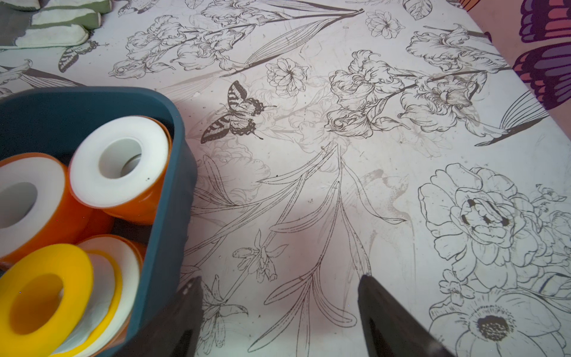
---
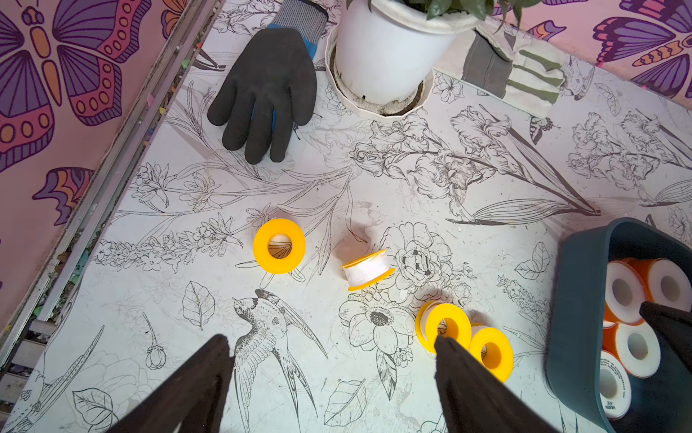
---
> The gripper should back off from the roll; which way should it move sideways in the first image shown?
Right
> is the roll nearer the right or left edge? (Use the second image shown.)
Right
